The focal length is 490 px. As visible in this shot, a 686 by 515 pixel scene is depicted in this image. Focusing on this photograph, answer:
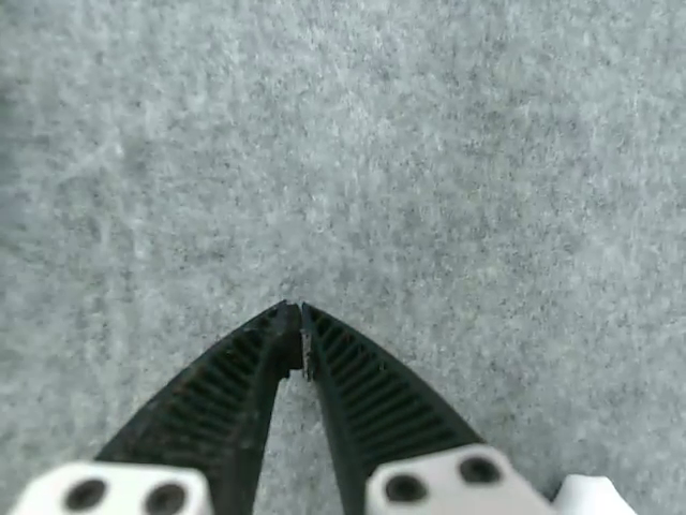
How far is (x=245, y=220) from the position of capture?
0.468 ft

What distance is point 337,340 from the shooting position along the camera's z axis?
11.6 centimetres

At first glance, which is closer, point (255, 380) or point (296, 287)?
point (255, 380)

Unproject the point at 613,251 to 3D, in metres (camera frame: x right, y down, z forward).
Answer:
(0.096, 0.000, 0.169)

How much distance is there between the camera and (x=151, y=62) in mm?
138

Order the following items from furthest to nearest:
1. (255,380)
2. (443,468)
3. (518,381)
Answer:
(518,381)
(255,380)
(443,468)

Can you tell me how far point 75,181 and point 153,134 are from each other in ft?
0.081

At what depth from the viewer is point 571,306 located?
16.6 cm

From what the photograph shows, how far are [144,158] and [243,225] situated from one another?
0.109 ft

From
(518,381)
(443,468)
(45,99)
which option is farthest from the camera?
(518,381)

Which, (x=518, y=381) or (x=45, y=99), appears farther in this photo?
(x=518, y=381)

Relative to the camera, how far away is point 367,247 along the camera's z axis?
0.150m

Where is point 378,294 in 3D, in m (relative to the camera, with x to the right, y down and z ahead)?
(0.013, 0.013, 0.151)

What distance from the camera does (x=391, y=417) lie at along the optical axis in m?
0.092

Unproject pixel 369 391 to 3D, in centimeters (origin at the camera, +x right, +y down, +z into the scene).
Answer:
(0.7, 2.8, 9.9)

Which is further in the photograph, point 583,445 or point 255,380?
point 583,445

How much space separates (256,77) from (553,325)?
0.124 m

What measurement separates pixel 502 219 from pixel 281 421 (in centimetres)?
9.4

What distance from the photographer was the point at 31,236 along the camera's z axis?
13.2 cm

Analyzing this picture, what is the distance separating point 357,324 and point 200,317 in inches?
1.83

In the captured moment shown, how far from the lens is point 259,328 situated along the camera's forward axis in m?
0.117

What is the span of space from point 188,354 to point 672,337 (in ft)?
0.544

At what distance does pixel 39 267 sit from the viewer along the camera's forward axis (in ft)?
0.433
